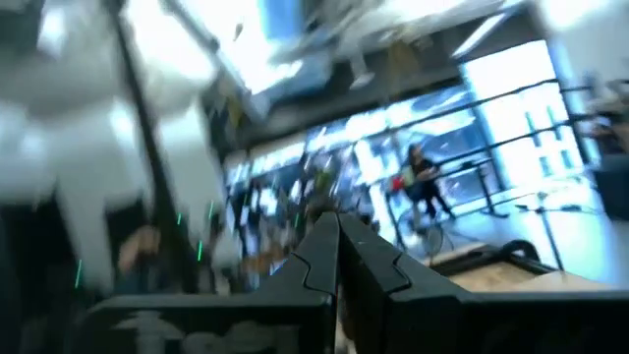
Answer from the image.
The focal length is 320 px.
### The surface at (270,98) or the surface at (578,256), which one's closer?
surface at (578,256)

### Going by depth from the camera, is the surface at (88,244) the nearer one relative to the surface at (579,101)?
Yes

### Hey, which is nearer the camera, the surface at (543,331) or the surface at (193,38)?
surface at (543,331)

### How far off is the surface at (338,130) from whoever took this picture (meters)? Number only.
4.19

